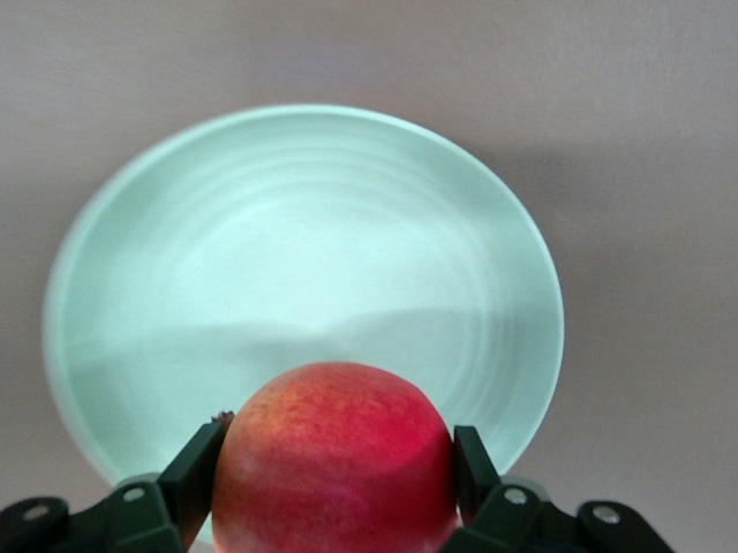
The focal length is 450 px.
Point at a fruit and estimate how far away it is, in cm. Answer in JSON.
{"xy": [337, 457], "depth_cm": 12.0}
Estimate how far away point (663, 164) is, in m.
0.210
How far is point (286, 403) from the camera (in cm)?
13.2
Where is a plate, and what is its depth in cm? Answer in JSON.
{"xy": [278, 239], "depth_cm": 19.8}
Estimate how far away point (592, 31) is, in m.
0.189
